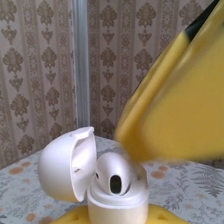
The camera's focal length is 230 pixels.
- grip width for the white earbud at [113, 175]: 0.011 meters.
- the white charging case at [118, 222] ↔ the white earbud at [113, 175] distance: 0.014 meters.
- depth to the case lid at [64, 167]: 0.066 meters.
